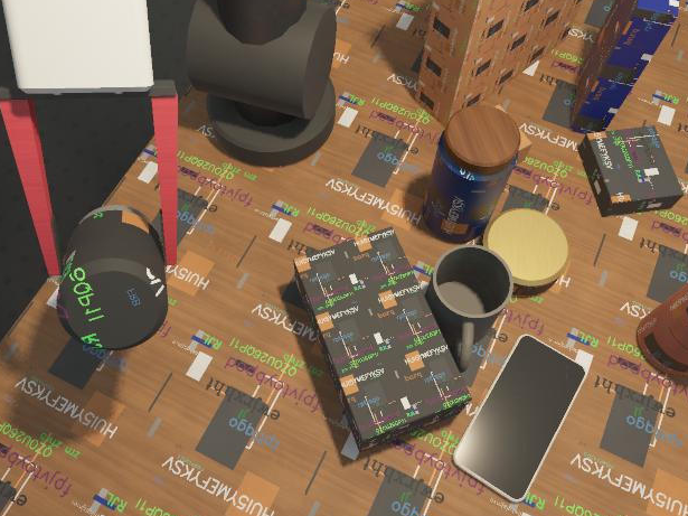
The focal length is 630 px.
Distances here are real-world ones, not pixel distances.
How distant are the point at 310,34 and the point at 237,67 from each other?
0.07m

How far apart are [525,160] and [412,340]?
277 millimetres

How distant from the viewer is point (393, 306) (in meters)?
0.55

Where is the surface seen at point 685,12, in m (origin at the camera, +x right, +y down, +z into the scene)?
(0.424, -0.304, 0.797)

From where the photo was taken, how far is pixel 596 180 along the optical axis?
67.0cm

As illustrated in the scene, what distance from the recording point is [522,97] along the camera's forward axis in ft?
2.42

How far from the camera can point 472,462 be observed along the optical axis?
55.2 cm

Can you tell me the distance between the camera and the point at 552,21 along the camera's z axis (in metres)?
0.70

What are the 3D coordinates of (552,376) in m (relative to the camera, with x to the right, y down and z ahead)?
(0.193, 0.110, 0.586)

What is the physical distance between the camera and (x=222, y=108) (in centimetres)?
68.1

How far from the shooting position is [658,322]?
569 mm

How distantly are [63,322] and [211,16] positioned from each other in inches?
12.85

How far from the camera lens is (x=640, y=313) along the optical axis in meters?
0.62

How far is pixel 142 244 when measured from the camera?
0.43 meters

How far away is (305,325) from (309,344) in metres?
0.02

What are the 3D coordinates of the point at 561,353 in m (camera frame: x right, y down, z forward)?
(0.204, 0.090, 0.597)
